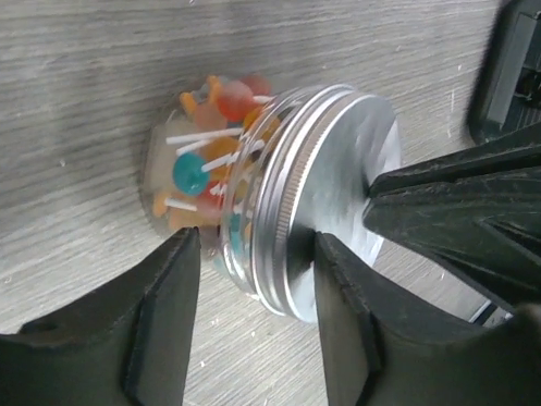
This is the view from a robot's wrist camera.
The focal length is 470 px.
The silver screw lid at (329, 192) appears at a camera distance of 15 cm.
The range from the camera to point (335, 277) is 10 cm.
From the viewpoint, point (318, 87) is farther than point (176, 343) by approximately 5 cm.
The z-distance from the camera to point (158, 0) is 17 cm.
